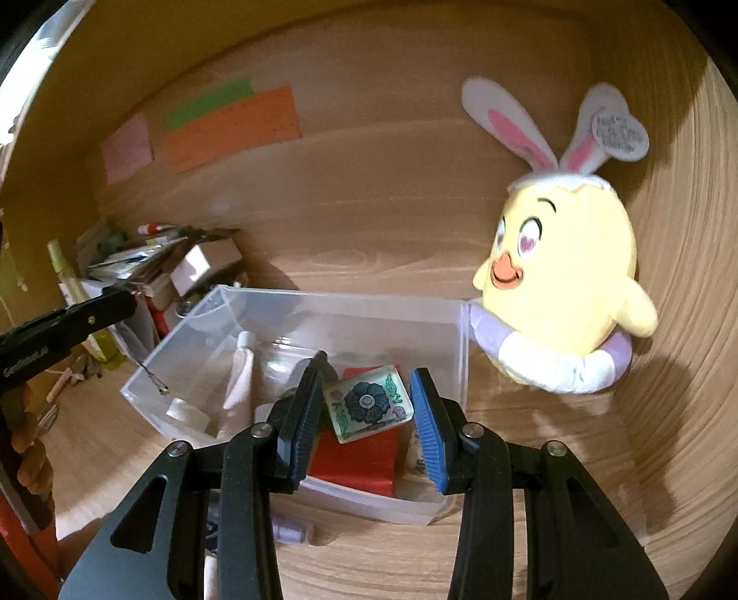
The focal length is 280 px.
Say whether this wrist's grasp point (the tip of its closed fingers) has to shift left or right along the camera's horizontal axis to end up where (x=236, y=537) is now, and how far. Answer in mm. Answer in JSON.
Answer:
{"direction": "left", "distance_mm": 26}

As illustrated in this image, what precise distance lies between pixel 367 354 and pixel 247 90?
32.0cm

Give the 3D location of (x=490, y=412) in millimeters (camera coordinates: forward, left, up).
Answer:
(211, -106, -88)

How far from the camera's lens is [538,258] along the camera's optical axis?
163 mm

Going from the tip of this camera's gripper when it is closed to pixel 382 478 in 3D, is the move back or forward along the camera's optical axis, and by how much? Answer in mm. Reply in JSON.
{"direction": "forward", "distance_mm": 25}

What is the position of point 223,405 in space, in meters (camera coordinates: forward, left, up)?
(0.234, 0.131, -0.093)

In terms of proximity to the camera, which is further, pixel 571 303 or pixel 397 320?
pixel 397 320

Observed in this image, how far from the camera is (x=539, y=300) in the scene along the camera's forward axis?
0.163m

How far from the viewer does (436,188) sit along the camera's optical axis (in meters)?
0.268

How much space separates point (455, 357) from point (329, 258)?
187 mm

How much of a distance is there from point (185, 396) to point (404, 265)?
0.278 metres

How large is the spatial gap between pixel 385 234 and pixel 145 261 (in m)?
0.287

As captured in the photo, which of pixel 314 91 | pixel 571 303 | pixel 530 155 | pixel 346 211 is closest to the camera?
pixel 571 303

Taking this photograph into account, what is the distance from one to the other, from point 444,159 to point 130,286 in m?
0.397

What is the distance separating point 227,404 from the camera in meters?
0.233

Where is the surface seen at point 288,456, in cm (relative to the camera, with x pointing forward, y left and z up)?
(6.6, 2.0, -3.9)

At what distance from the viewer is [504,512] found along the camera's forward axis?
0.043 m

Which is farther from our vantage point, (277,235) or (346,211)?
(277,235)

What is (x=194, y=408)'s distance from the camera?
20.5 cm

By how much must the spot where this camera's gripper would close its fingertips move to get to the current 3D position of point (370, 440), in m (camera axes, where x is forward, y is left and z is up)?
(0.053, -0.004, -0.056)

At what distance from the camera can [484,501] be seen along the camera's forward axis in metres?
0.047

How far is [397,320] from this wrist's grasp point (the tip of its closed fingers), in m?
0.122

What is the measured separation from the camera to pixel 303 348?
302 millimetres

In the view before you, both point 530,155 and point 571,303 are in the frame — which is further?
point 530,155

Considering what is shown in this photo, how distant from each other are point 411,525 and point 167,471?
16.4 centimetres

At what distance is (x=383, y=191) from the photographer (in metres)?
0.281

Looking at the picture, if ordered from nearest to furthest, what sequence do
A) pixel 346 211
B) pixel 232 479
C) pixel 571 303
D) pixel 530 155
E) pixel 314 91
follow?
pixel 232 479 → pixel 571 303 → pixel 530 155 → pixel 314 91 → pixel 346 211
